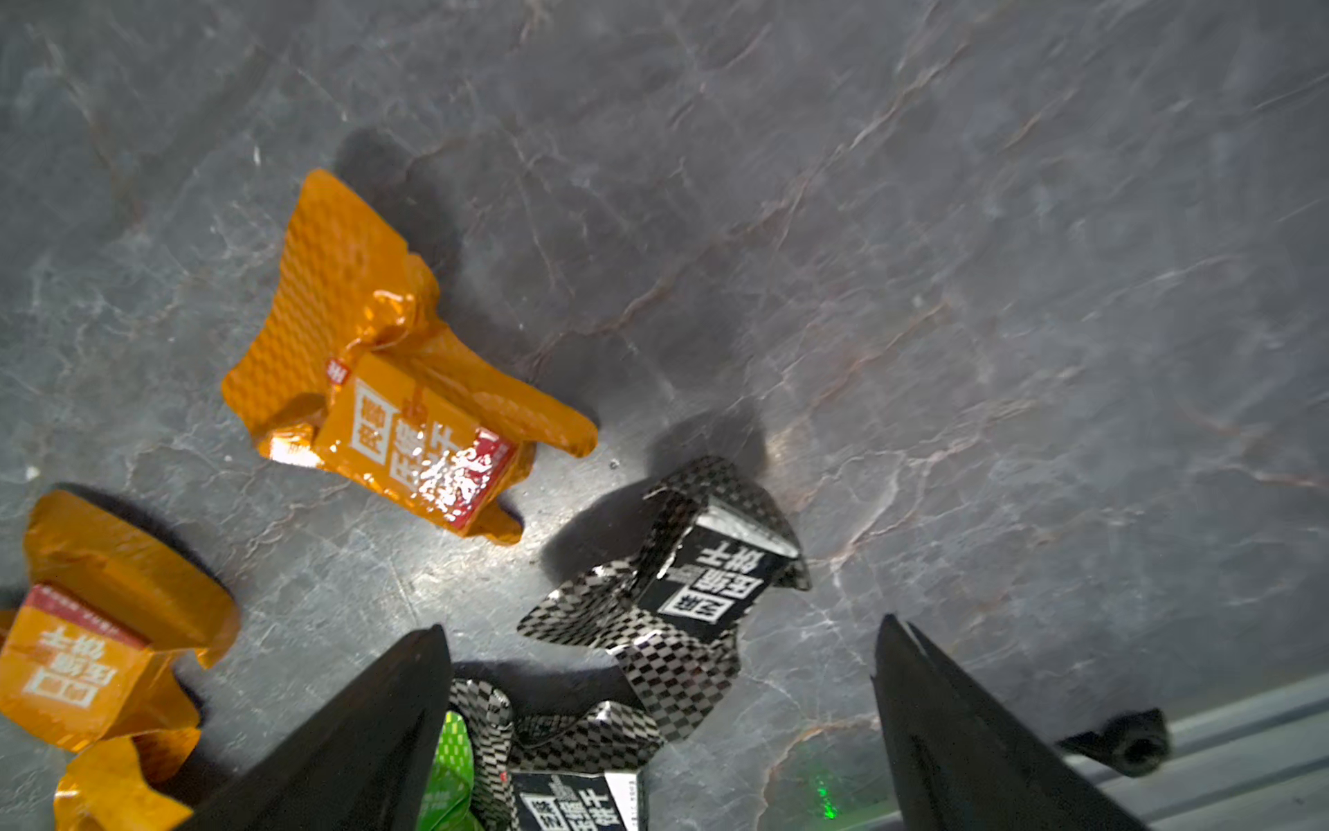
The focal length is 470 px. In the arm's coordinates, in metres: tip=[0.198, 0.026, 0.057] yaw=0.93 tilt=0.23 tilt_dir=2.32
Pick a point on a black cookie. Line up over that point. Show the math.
Black cookie: at (690, 583)
Where the gripper would land: (652, 576)
Error right in the image ≈ 0.010 m
Error up in the image ≈ -0.002 m
Image right, in the arm's axes = (cos(yaw), sin(yaw)) = (cos(0.93), sin(0.93)) = (0.598, 0.802)
Image up, in the arm's axes = (-sin(yaw), cos(yaw)) = (-0.802, 0.598)
Move = error right × image right + error up × image up = 0.010 × (0.598, 0.802) + (-0.002) × (-0.802, 0.598) = (0.008, 0.007) m
Goal = tip + move = (0.198, 0.026) + (0.008, 0.007) = (0.206, 0.033) m
Distance to move = √(0.008² + 0.007²) = 0.011 m
Already lined up (within 0.02 m)? 0.011 < 0.02, so yes
